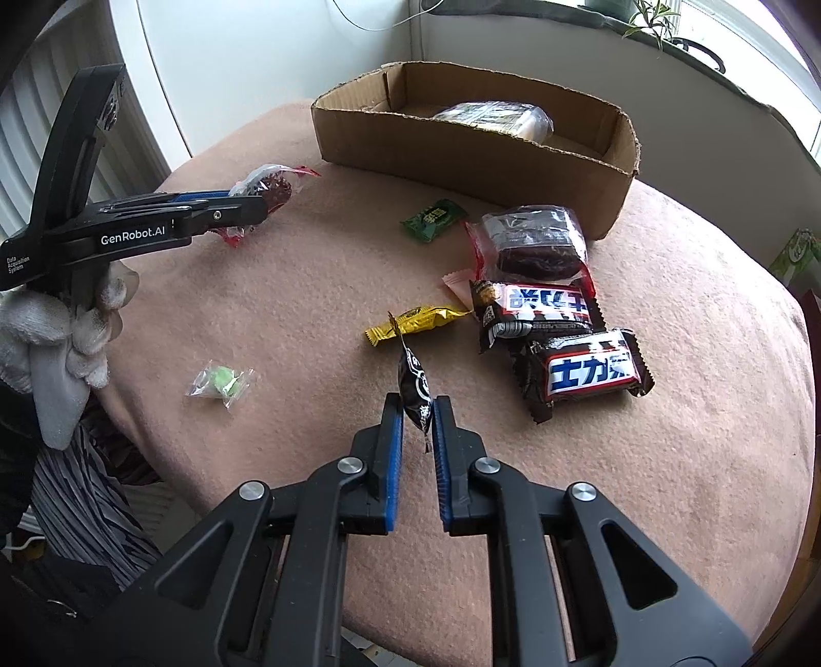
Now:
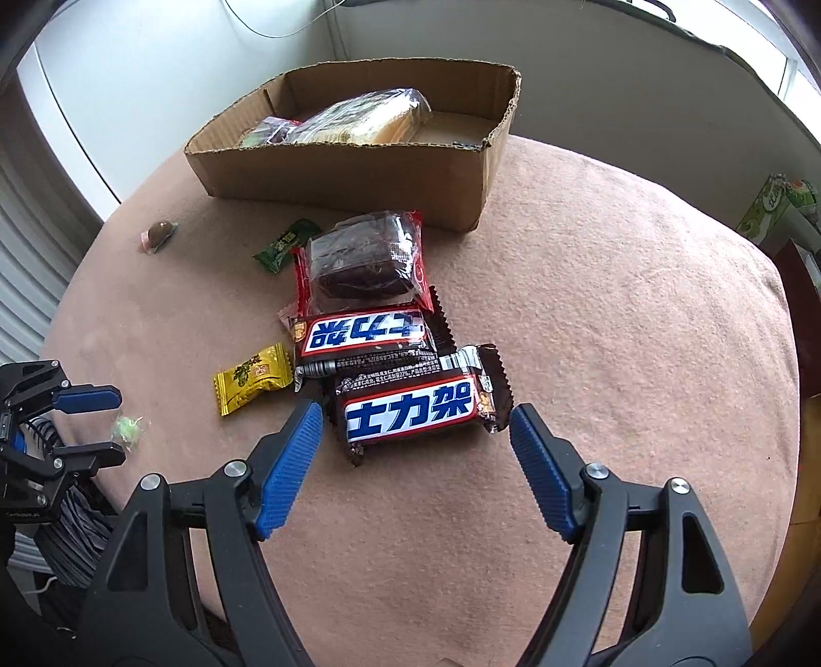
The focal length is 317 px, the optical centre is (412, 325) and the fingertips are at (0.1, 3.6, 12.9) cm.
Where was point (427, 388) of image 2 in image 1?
[605, 352]
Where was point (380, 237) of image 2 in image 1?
[562, 226]
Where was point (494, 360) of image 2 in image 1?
[633, 342]
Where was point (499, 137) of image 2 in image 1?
[636, 168]
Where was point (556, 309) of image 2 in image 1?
[662, 312]
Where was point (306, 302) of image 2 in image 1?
[482, 270]
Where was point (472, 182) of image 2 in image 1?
[616, 202]
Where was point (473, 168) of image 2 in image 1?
[621, 192]
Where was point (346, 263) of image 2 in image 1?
[535, 241]
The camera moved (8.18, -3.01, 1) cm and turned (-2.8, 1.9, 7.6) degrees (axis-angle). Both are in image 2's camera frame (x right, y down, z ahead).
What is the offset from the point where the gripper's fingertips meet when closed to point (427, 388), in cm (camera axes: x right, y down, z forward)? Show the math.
In image 1: (605, 352)
Lens distortion: too large to triangulate
Depth ≈ 12.3 cm
Right of the camera = (x - centre x) * depth / focal length = (427 - 412) * 12.3 / 317 = 0.6 cm
Down from the camera = (y - centre y) * depth / focal length = (388 - 325) * 12.3 / 317 = 2.4 cm
Offset = (right, down, depth) - fingertips = (0.6, 2.4, 12.3) - (0.1, 3.6, 12.9) = (0.5, -1.2, -0.6) cm
Would the fingertips close on that exact spot? maybe
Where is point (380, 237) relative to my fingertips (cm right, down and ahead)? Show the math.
In image 1: (562, 226)
Lens distortion: too large to triangulate
Depth ≈ 14.1 cm
Right of the camera = (x - centre x) * depth / focal length = (380 - 412) * 14.1 / 317 = -1.4 cm
Down from the camera = (y - centre y) * depth / focal length = (237 - 325) * 14.1 / 317 = -3.9 cm
Offset = (right, down, depth) - fingertips = (-1.4, -3.9, 14.1) - (0.1, 3.6, 12.9) = (-1.5, -7.5, 1.2) cm
Would the fingertips close on that exact spot? no
